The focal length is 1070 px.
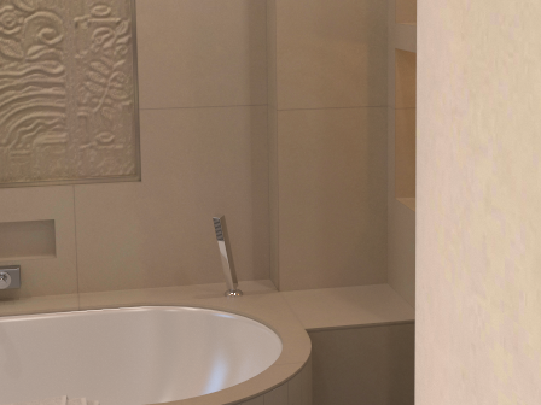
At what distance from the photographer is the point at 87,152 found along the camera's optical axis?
3499 millimetres

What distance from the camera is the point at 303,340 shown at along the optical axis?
10.1 feet

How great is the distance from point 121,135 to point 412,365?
1185 millimetres

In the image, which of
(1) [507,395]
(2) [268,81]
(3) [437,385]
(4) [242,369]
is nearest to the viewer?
(1) [507,395]

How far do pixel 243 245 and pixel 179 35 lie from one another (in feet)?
2.42

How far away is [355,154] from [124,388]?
1038 mm

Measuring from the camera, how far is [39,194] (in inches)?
137

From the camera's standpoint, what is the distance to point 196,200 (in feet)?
11.7

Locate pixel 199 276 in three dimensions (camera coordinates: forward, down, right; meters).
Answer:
(3.63, 0.25, -0.24)

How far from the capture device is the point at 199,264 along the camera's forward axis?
362 centimetres

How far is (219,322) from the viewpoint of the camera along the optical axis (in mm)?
3382

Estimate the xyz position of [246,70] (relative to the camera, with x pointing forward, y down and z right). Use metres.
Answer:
(3.51, -0.44, -0.08)

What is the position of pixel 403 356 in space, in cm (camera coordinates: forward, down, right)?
(325, 46, 40)

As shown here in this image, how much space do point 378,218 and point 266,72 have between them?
61 centimetres

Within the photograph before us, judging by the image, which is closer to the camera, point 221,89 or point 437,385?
point 437,385

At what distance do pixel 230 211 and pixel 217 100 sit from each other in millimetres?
377

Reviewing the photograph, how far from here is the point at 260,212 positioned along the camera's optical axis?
3623mm

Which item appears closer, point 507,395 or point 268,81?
point 507,395

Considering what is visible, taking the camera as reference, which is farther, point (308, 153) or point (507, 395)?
point (308, 153)

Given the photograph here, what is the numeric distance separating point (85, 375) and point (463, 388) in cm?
291

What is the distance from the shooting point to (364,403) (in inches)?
128

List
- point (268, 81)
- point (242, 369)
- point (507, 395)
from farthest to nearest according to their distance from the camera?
point (268, 81), point (242, 369), point (507, 395)

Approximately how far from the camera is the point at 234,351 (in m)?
3.34
